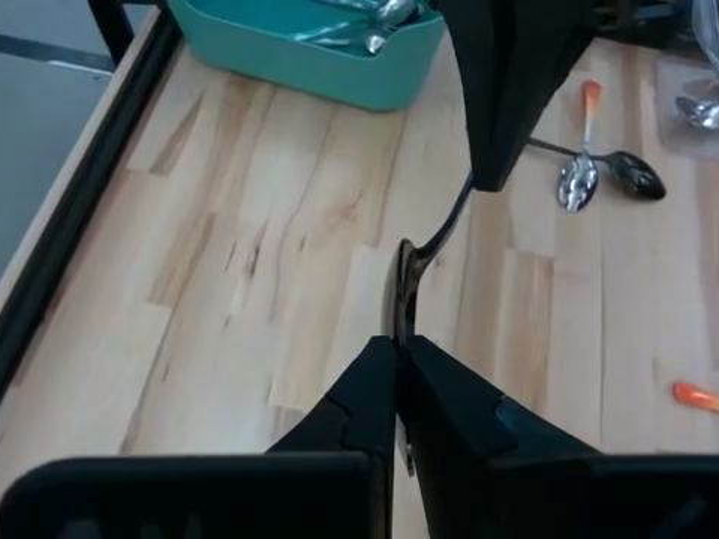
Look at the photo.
### Going by depth from the camera, is point <456, 42> the nearer one relative to point <45, 27>?
Yes

### Is point <676, 162> more than 100 centimeters from where the picture was taken?
No

### Let me know the depth of point <715, 196>.
47.4 centimeters

### Calculate the distance from point <161, 440> to point <39, 199>.
126.4 centimeters

